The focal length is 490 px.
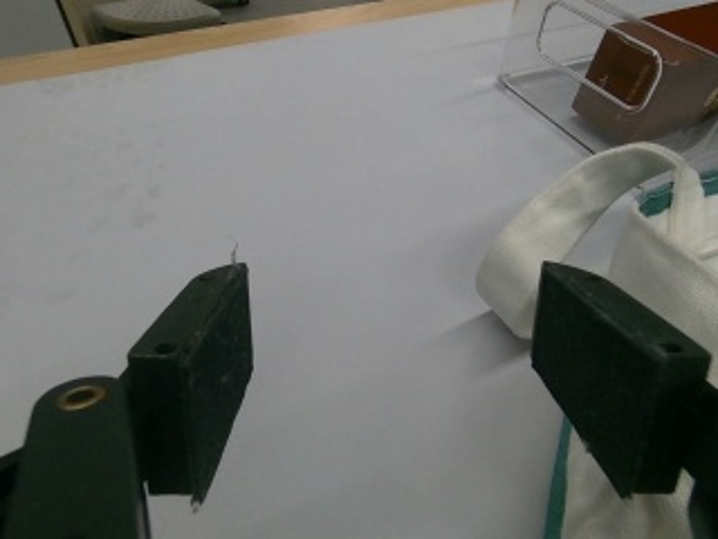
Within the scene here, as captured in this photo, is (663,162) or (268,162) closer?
(663,162)

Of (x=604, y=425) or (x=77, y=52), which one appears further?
(x=77, y=52)

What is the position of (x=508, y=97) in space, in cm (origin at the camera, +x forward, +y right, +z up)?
(34.1, 10.3, 11.9)

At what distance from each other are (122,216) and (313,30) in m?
0.263

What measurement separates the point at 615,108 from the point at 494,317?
0.150m

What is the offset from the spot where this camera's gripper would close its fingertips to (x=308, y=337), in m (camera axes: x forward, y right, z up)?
(0.089, -0.027, -0.021)

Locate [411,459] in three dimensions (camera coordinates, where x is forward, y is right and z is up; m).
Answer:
(0.170, 0.018, -0.066)

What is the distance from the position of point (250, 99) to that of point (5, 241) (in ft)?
0.564

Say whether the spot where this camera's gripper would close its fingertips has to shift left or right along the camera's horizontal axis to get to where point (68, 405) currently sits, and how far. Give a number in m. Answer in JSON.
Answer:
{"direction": "left", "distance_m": 0.045}

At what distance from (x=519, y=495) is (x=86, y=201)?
0.246 m

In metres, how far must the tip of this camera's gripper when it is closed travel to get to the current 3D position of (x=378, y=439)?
0.081

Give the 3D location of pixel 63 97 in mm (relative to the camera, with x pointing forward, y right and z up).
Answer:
(325, -202, 118)

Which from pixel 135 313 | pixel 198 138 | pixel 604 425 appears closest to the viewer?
pixel 604 425

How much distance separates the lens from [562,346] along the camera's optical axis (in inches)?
3.73

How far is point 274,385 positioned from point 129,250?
106 millimetres

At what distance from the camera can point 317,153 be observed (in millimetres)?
289

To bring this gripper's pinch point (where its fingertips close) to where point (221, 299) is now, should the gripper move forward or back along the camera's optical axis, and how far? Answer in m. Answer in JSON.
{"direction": "back", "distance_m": 0.028}

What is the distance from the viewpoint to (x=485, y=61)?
0.378 m

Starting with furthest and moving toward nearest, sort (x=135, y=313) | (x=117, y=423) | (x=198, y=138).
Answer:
(x=198, y=138), (x=135, y=313), (x=117, y=423)

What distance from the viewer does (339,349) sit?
0.654ft

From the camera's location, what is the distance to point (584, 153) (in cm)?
29.7

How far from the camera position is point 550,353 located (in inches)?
3.95

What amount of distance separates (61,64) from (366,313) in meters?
0.343

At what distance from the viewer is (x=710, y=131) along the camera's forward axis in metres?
0.236

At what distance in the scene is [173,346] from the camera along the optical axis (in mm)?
70

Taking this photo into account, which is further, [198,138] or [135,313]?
[198,138]

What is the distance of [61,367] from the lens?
0.619 ft
